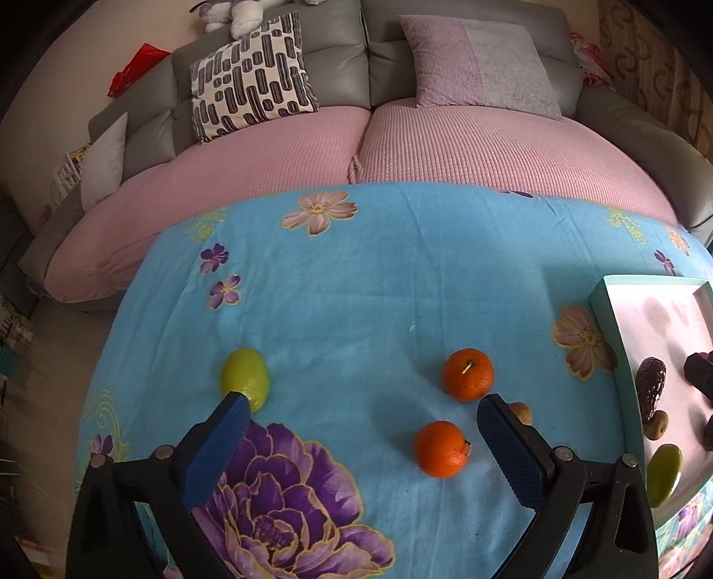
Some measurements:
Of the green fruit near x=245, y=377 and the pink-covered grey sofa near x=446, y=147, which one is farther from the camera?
the pink-covered grey sofa
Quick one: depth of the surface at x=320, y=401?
188 mm
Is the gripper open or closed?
The gripper is open.
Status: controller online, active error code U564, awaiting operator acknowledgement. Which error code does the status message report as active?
The active error code is U564.
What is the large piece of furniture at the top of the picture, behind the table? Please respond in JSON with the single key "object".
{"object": "sofa"}
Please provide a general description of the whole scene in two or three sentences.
A table covered with a blue floral cloth stands in front of a grey sofa with pink seat covers and several cushions. Two orange fruits, a green fruit and a small brown item lie on the cloth, while a shallow tray on the right holds further items. The two dark jaws of a gripper extend into view from the bottom of the picture.
